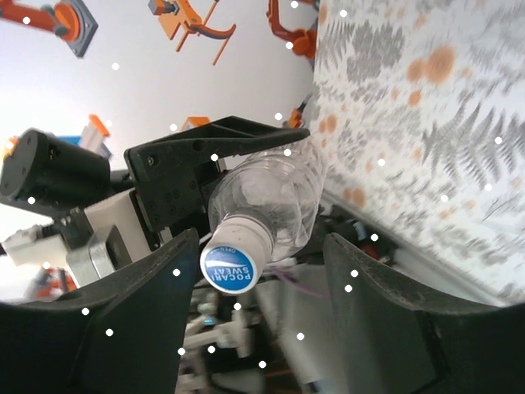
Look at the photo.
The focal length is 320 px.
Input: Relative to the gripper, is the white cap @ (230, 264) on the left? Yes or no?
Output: Yes.
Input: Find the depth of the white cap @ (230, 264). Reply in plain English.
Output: The distance between the camera and the white cap @ (230, 264) comes out to 5.8 in.
